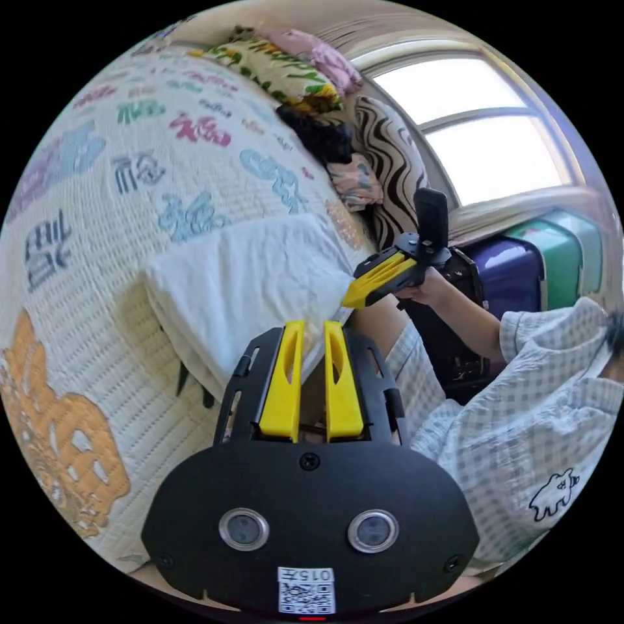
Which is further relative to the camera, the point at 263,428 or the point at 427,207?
the point at 427,207

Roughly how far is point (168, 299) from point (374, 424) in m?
0.15

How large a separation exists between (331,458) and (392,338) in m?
0.37

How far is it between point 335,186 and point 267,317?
0.59 m

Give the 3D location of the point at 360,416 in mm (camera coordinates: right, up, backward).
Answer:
(18, -38, -64)

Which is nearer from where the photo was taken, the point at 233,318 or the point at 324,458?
the point at 324,458

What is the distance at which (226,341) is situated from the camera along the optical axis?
133 millimetres

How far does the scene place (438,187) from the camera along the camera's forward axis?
82.1 cm

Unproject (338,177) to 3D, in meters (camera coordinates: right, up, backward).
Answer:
(0.083, 0.484, -0.514)

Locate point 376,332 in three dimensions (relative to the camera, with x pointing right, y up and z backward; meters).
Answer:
(0.137, -0.031, -0.395)

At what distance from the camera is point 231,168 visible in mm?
203

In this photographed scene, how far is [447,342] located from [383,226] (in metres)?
0.59

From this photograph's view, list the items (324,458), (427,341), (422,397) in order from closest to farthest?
1. (324,458)
2. (422,397)
3. (427,341)

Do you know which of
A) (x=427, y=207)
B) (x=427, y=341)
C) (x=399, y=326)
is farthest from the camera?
(x=427, y=341)

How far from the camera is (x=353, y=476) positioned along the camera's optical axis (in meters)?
0.04

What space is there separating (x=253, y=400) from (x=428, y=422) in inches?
12.69

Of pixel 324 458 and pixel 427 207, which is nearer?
pixel 324 458

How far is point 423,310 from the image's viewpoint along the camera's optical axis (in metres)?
0.71

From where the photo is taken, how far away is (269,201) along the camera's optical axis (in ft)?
0.83

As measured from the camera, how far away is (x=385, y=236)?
2.050 ft

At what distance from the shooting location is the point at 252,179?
232 millimetres

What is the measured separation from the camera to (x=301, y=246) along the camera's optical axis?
23.1 centimetres
